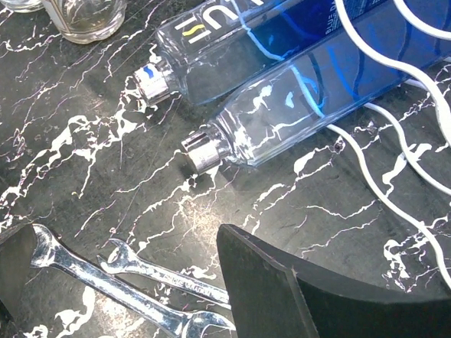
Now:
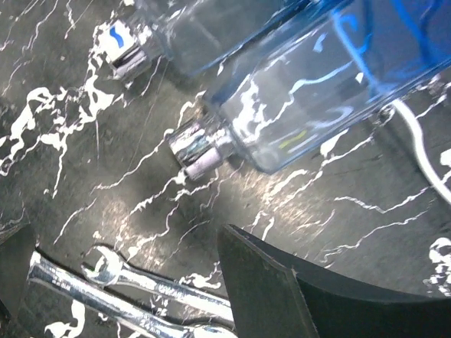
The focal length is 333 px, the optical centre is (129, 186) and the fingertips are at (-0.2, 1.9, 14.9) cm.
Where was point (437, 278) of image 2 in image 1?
[392, 273]
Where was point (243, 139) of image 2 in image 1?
[237, 142]
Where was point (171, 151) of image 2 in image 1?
[180, 165]
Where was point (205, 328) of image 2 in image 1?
[202, 314]
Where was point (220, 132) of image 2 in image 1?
[220, 136]
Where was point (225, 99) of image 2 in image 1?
[224, 110]
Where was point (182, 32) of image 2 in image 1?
[195, 69]
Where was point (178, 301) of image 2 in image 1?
[179, 290]
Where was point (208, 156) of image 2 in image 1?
[211, 155]
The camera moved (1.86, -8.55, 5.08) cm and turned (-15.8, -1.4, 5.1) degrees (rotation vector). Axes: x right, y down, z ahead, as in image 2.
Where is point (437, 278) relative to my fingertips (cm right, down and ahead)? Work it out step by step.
Same point in image 1: (392, 273)
Lens distortion: small
Without the rotation = (392, 273) rotated by (15.8, 1.4, -5.1) degrees = (402, 156)
Parallax in y = 156 − 278 = -122 px
Pixels from centre = 156 − 186 = -30 px
Depth = (focal length × move down − pixels from centre × move ahead) ÷ parallax = (333 × (-8.55) − (-30) × 5.08) ÷ (-122) = (-2847.15 − (-152.4)) ÷ (-122) = -2694.75 ÷ (-122) = 22.1 cm
Right of the camera ≈ 20.7 cm
Down from the camera ≈ 6.2 cm
Offset = (right, down, depth) − fingertips = (20.7, 6.2, 22.1) − (-0.2, 1.9, 14.9) = (20.9, 4.3, 7.2) cm
Between the fingers? no
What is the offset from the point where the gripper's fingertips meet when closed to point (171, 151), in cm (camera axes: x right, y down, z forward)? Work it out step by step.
Same point in image 1: (180, 165)
Lens distortion: small
Without the rotation = (180, 165) rotated by (15.8, 1.4, -5.1) degrees = (185, 63)
Parallax in y = 63 − 151 = -88 px
Pixels from centre = 63 − 186 = -123 px
Depth = (focal length × move down − pixels from centre × move ahead) ÷ parallax = (333 × (-8.55) − (-123) × 5.08) ÷ (-88) = (-2847.15 − (-624.84)) ÷ (-88) = -2222.31 ÷ (-88) = 25.3 cm
Right of the camera = (x − centre x) × depth ÷ focal length = (171 − 129) × 25.3 ÷ 333 = 3.2 cm
Down from the camera = (y − centre y) × depth ÷ focal length = (151 − 186) × 25.3 ÷ 333 = -2.7 cm
Offset = (right, down, depth) − fingertips = (3.2, -2.7, 25.3) − (-0.2, 1.9, 14.9) = (3.4, -4.6, 10.4) cm
Between the fingers? no
